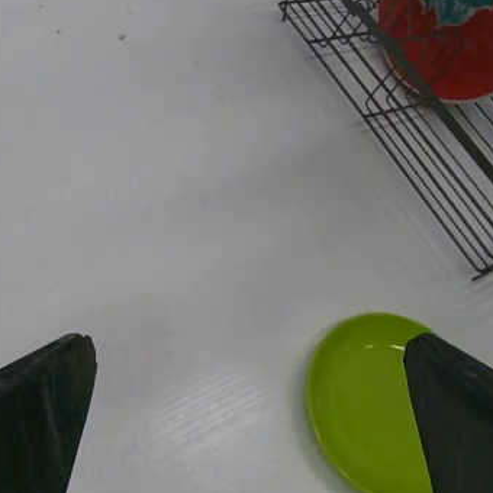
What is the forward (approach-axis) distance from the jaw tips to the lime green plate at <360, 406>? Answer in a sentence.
In the pointing direction, the distance still to close between the jaws and the lime green plate at <360, 406> is 112 millimetres.

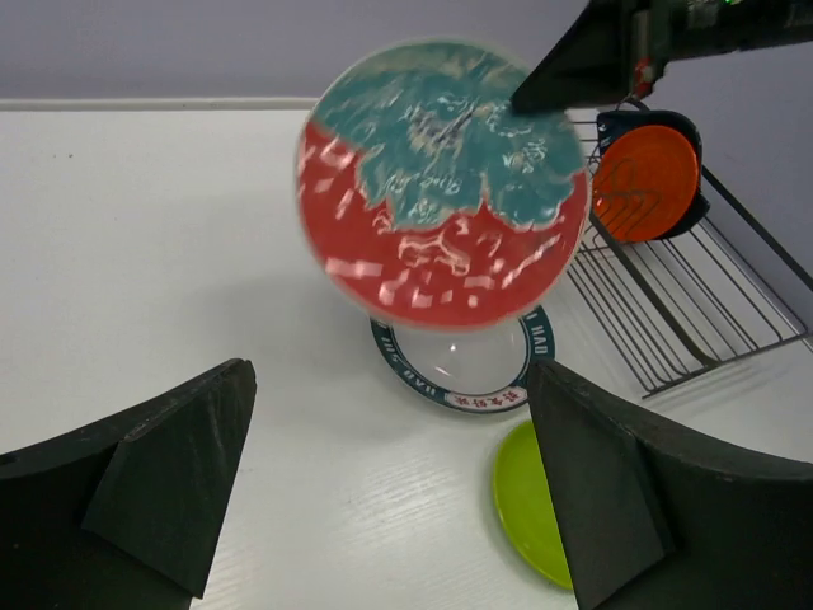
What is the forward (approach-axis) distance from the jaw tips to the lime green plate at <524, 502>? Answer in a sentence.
In the pointing direction, the distance still to close between the jaws and the lime green plate at <524, 502> is 61 millimetres.

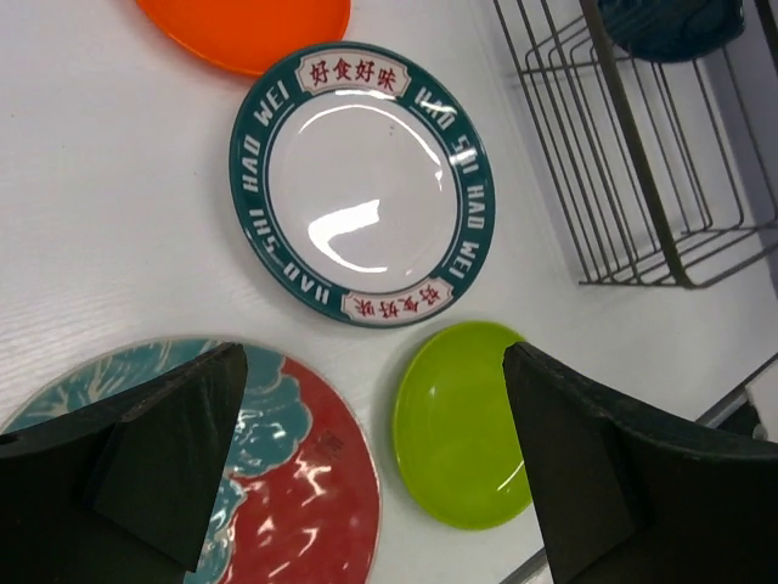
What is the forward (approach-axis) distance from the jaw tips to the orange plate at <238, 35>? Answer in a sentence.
In the pointing direction, the distance still to close between the jaws and the orange plate at <238, 35> is 248 millimetres.

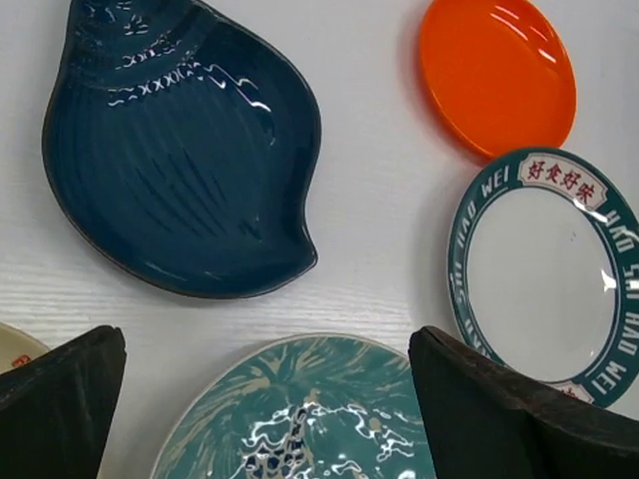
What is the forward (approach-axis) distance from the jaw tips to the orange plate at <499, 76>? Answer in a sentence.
In the pointing direction, the distance still to close between the jaws and the orange plate at <499, 76> is 301 millimetres.

